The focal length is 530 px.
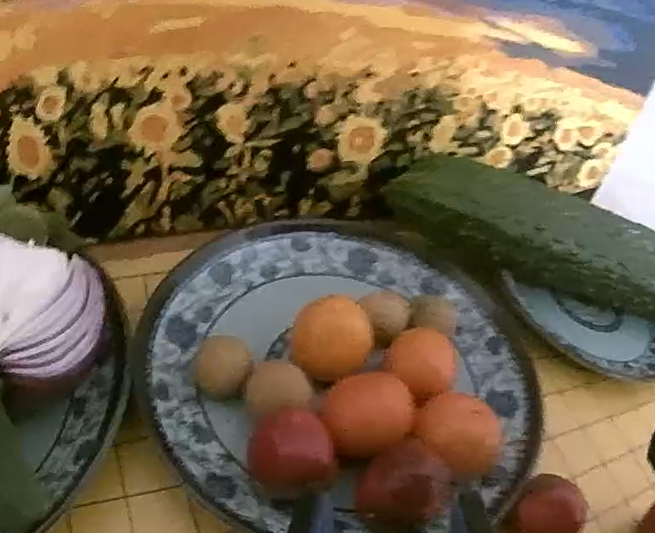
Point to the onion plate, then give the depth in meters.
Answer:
(65, 439), 0.172 meters

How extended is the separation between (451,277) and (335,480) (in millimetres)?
131

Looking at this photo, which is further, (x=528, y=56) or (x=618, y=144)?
(x=618, y=144)

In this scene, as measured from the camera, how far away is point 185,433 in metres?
0.183

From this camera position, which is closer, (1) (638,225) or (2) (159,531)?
(2) (159,531)

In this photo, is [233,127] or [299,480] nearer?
[299,480]

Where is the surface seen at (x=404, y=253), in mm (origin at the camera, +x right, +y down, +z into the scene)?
(40, -7, 275)

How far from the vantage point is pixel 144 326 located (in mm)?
204

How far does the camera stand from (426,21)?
9.70 inches

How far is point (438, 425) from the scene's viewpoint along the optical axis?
0.178m

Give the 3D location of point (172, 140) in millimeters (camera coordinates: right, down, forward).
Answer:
(-75, -63, 247)

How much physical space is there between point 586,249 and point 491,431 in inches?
5.21

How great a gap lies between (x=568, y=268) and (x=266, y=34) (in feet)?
0.632

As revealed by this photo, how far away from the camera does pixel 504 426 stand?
8.26 inches

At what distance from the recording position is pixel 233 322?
0.231 metres

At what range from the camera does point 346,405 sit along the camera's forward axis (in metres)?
0.179

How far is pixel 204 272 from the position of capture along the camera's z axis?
238 mm

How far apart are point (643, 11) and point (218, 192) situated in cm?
28.6
